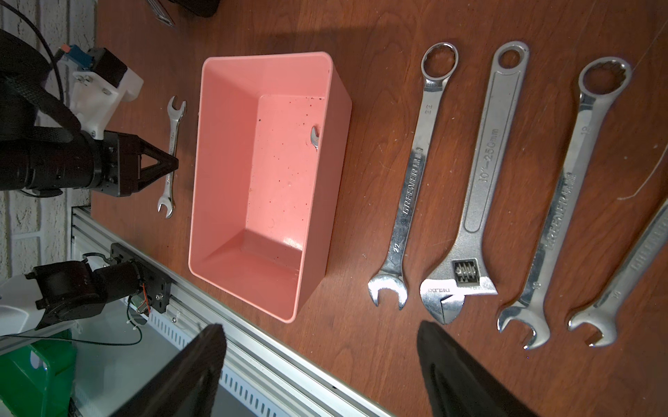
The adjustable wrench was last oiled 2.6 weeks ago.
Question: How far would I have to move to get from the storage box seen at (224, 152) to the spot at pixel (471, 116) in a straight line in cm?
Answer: 26.9 cm

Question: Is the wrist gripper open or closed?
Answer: Open

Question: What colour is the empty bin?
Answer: The empty bin is pink.

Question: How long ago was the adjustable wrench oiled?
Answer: The adjustable wrench was last oiled 2.6 weeks ago.

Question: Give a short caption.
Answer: Wrenches beside a bin on a wooden table

